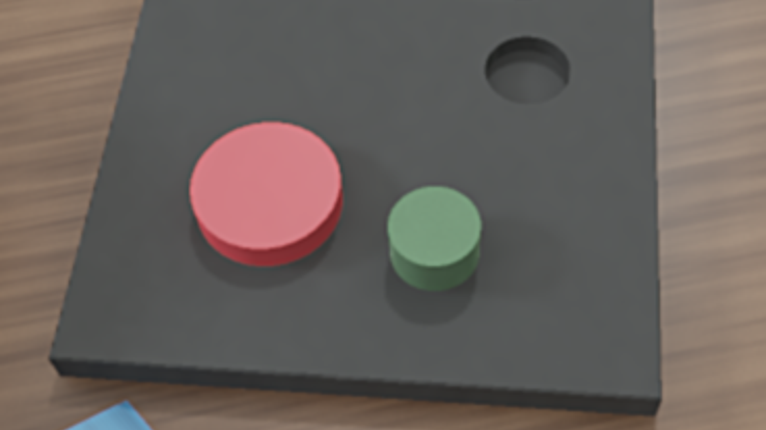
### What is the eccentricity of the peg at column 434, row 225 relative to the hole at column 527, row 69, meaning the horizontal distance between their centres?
2.1 inches

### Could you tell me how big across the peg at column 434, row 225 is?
0.8 inches

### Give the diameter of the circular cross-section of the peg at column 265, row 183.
1.3 inches

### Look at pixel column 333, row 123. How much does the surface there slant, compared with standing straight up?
90 deg

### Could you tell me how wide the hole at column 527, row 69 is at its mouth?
0.8 inches

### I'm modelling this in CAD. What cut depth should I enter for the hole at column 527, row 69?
0.2 inches

